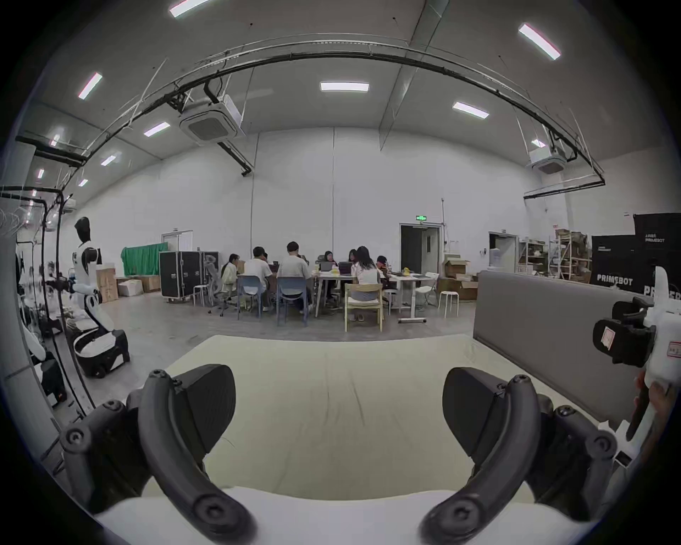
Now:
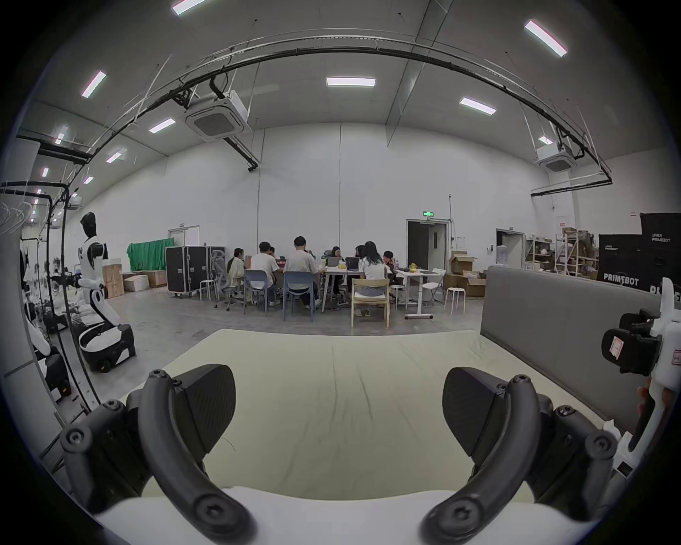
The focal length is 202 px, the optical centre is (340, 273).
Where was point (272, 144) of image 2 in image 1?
[266, 149]
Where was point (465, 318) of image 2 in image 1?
[458, 321]
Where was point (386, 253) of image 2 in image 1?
[379, 258]
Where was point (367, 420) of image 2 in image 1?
[359, 425]
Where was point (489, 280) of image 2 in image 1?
[481, 285]
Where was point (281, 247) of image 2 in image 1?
[274, 252]
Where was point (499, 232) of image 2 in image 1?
[492, 235]
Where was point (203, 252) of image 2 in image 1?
[196, 257]
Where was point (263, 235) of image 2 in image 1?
[256, 240]
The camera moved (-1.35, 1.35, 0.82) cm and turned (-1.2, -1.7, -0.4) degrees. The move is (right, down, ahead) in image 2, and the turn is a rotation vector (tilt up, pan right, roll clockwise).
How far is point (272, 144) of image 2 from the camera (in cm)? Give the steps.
Match in image 1: (266, 149)
Lens distortion: too large to triangulate
Depth by eye ≈ 566.6 cm
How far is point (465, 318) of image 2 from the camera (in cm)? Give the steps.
Match in image 1: (458, 321)
Lens distortion: too large to triangulate
Depth by eye ≈ 307.6 cm
